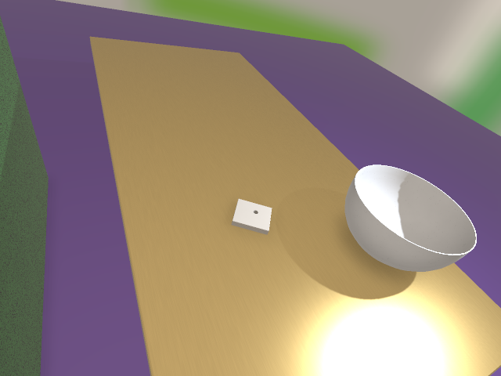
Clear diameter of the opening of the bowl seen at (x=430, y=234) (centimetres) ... 23.6
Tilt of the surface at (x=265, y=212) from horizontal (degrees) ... 0
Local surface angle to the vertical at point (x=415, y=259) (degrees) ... 7
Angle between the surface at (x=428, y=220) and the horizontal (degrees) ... 66
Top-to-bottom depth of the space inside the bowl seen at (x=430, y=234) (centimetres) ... 12.5
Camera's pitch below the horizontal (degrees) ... 40
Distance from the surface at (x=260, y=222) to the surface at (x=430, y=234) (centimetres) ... 38.0
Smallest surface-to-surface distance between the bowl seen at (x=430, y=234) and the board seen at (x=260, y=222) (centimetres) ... 15.3
